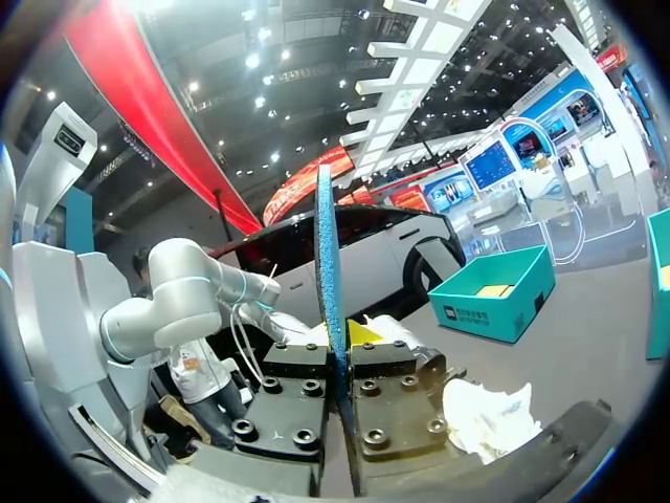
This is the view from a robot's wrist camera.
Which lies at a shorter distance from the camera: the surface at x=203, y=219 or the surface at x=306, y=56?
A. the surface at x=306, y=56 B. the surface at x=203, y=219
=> A
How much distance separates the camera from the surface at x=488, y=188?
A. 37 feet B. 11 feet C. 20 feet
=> C
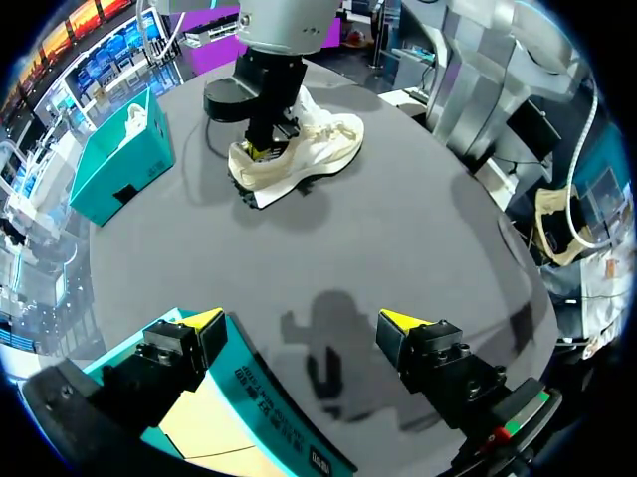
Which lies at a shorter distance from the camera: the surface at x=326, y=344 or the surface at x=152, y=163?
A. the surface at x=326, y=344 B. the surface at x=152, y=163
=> A
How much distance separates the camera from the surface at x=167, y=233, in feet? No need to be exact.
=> 1 foot.
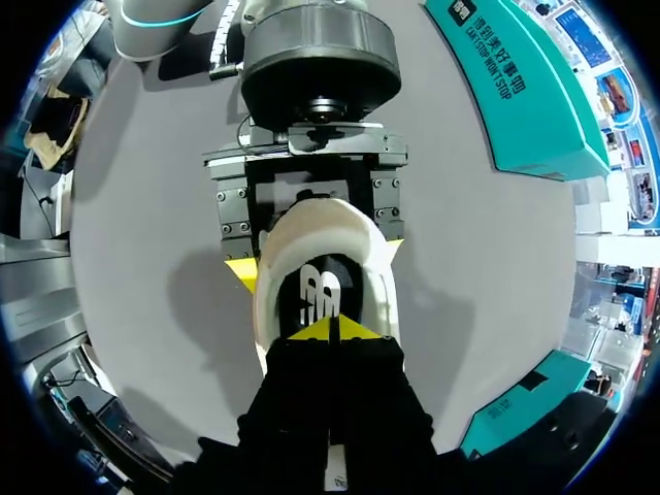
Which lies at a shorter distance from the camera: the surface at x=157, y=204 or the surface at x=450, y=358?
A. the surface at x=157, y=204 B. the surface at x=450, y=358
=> A
